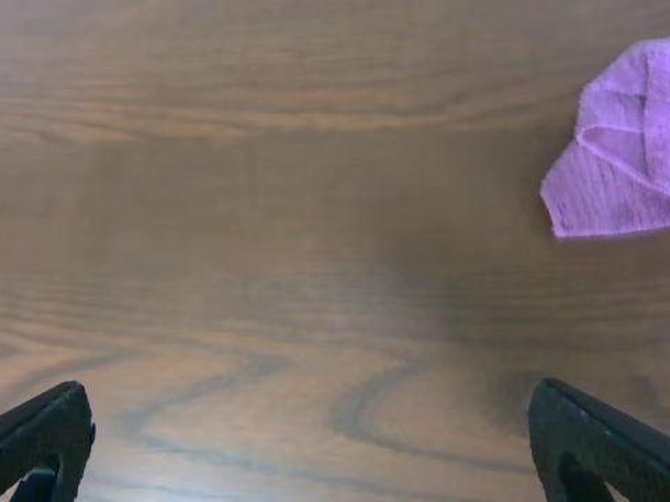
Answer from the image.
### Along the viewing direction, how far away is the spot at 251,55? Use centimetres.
39.8 cm

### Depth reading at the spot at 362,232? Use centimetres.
32.4 cm

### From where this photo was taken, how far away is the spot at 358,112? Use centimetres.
36.5 cm

